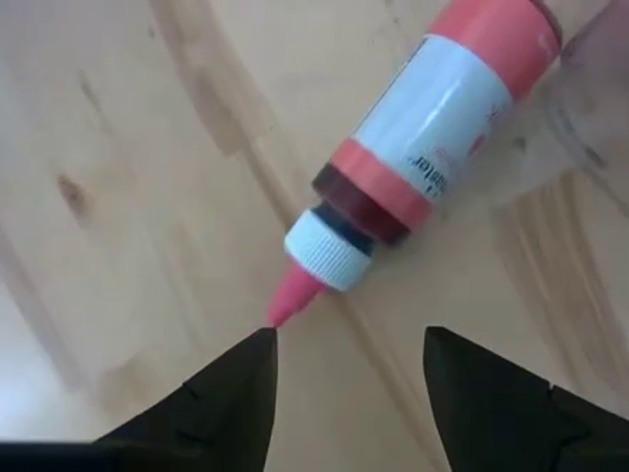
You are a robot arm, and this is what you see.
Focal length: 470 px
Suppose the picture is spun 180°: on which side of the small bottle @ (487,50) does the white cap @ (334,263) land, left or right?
right
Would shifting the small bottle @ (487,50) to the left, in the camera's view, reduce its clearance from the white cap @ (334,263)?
yes
